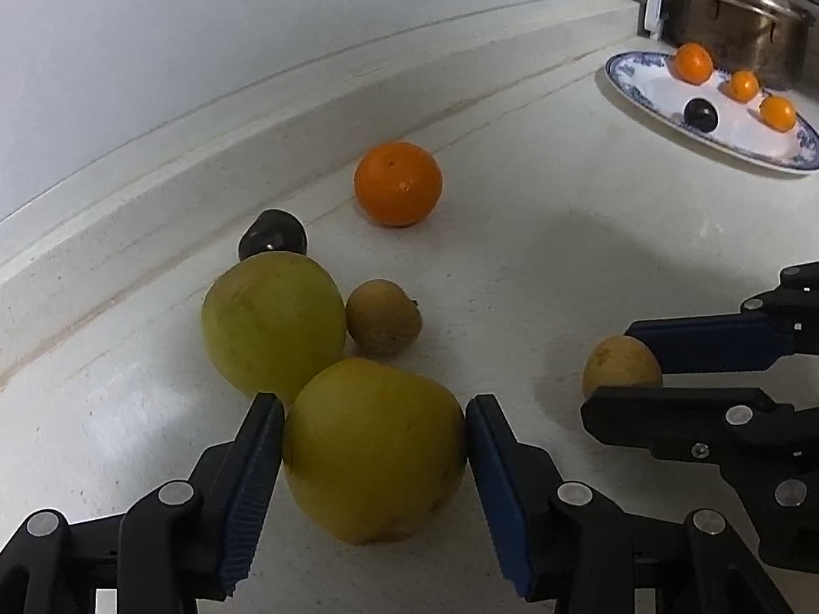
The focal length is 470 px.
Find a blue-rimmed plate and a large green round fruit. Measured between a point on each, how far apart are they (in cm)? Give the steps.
Blue-rimmed plate: at (641, 78), depth ~ 33.0 cm
Large green round fruit: at (275, 313), depth ~ 13.2 cm
Offset in the image plane ~ 31.7 cm
Depth offset = 33.0 - 13.2 = 19.8 cm
Straight-line distance = sqrt(offset in the image plane**2 + depth offset**2) = sqrt(31.7**2 + 19.8**2) = 37.4 cm
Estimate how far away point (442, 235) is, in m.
0.213
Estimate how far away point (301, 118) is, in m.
0.225
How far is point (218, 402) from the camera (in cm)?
16.0
